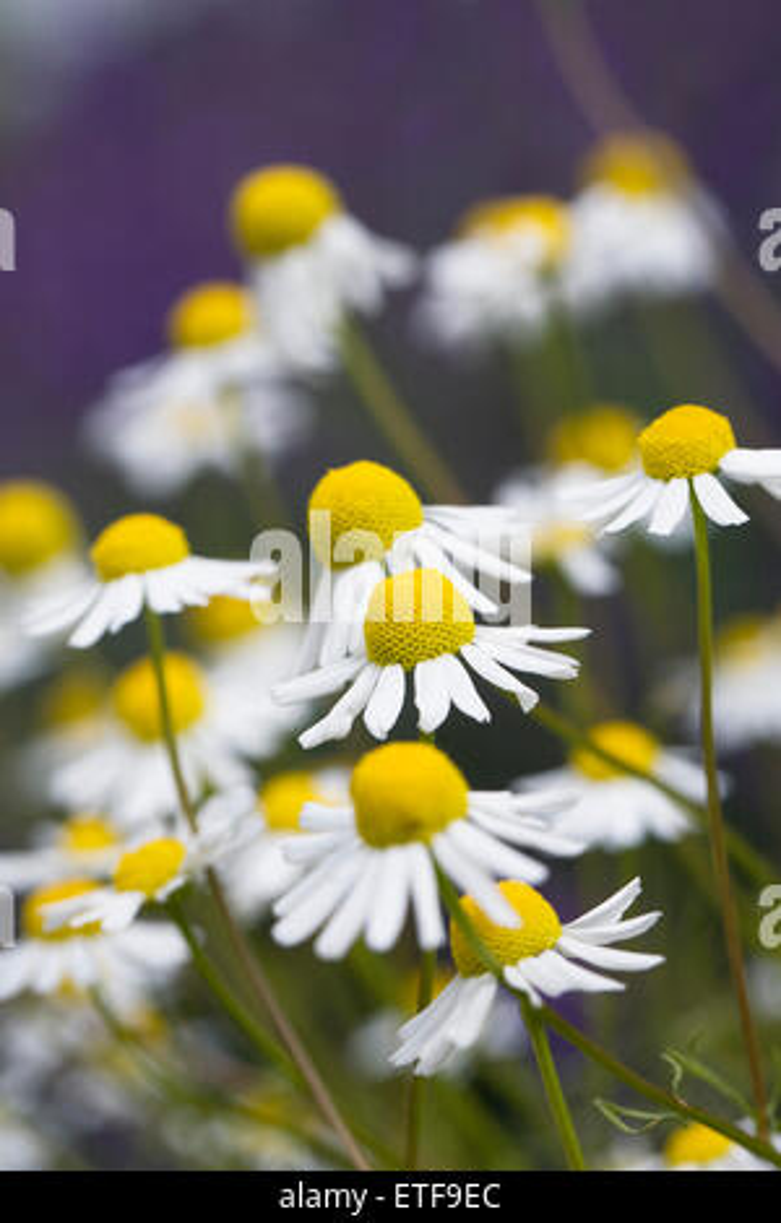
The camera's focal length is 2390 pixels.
The thin stem at pixel (717, 813) lies at roughly 181 mm from the camera.
The camera sees the yellow conical disc floret at pixel (360, 513) at a depth of 194 mm.
The straight-line distance between the thin stem at pixel (717, 813) and the yellow conical disc floret at pixel (360, 513) is 38 mm.
As the crow flies, point (331, 904) to the chamomile flower at pixel (407, 852) is 6 mm.
From the look of it, the chamomile flower at pixel (407, 852) is 167 mm from the camera.
From the camera's viewpoint, the closer of point (521, 833) and point (214, 748) is point (521, 833).
